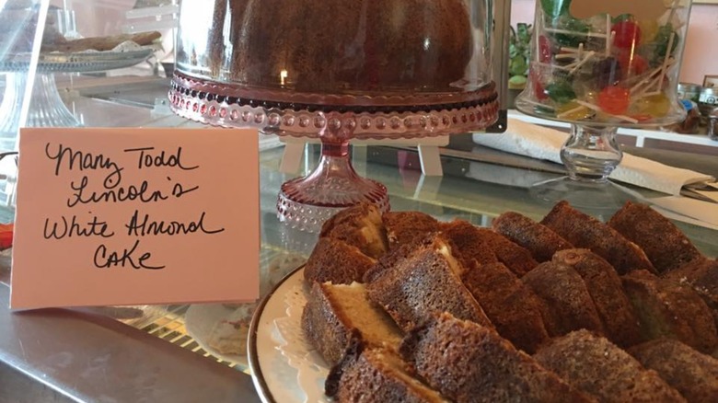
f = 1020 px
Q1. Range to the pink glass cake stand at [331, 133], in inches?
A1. 28.4

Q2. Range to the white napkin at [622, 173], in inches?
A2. 39.9

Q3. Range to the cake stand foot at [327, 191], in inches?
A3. 34.7

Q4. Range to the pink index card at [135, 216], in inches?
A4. 25.5

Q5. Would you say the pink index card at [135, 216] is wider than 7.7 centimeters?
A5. Yes.

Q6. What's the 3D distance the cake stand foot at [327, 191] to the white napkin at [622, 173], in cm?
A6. 32.0

